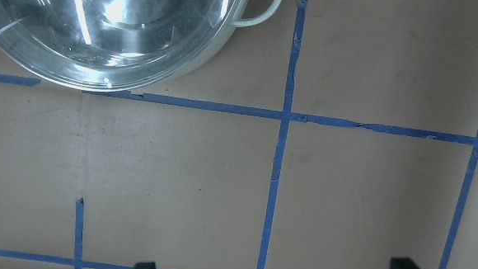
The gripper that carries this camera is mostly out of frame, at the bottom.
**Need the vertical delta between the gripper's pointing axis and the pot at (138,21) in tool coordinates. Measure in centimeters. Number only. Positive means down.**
-14.2

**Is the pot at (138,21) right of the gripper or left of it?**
left

